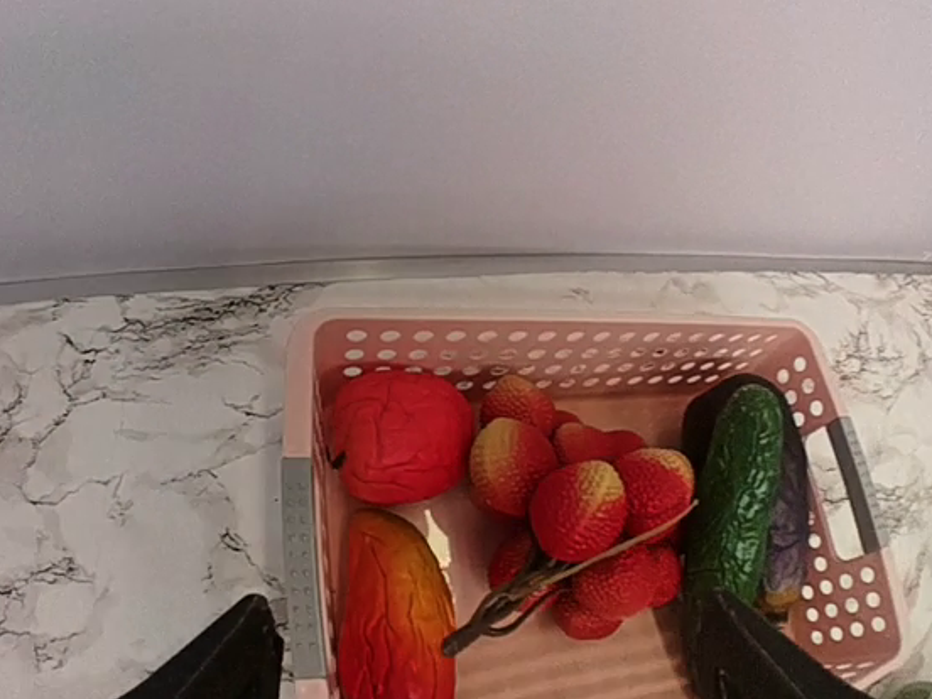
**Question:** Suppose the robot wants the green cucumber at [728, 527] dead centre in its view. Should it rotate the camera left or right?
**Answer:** right

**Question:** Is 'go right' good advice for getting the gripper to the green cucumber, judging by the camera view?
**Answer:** yes

